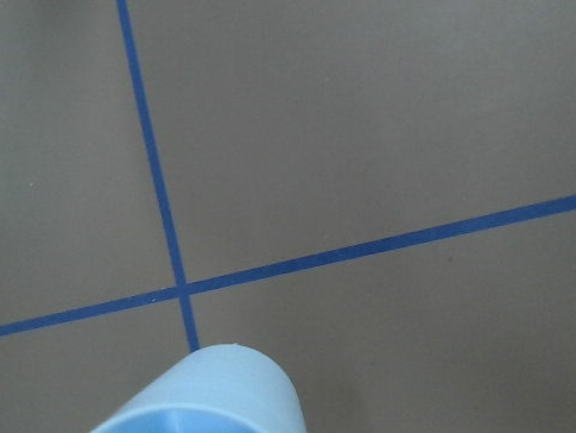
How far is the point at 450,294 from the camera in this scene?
1.312ft

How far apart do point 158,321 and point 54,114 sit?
0.219m

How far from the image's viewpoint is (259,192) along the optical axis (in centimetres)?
44.6

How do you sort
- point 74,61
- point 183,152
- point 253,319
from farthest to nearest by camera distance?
point 74,61
point 183,152
point 253,319

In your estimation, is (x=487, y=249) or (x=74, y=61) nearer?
(x=487, y=249)

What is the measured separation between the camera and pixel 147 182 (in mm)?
474

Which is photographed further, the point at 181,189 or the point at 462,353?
the point at 181,189

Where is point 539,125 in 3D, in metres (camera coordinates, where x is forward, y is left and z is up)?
(0.392, -0.177, 0.064)

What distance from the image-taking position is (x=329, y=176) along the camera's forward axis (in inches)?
16.96

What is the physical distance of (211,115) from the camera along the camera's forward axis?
1.517ft

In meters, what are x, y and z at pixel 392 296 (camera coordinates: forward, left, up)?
(0.411, -0.078, -0.060)

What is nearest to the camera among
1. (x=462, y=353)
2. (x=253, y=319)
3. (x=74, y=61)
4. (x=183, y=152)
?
(x=462, y=353)

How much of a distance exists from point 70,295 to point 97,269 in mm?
37

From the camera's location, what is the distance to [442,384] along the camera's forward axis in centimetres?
39.7

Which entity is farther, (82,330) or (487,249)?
(82,330)

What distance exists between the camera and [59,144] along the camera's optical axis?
0.503m

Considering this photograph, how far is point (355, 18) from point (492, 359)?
275 millimetres

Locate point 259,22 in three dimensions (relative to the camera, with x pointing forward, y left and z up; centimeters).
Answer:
(45.7, 2.4, 16.1)

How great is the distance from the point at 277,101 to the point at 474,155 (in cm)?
15.8

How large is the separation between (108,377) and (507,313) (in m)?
0.330

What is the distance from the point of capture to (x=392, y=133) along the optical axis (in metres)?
0.420

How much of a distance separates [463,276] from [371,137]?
4.88 inches

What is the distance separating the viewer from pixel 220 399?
17.7 cm
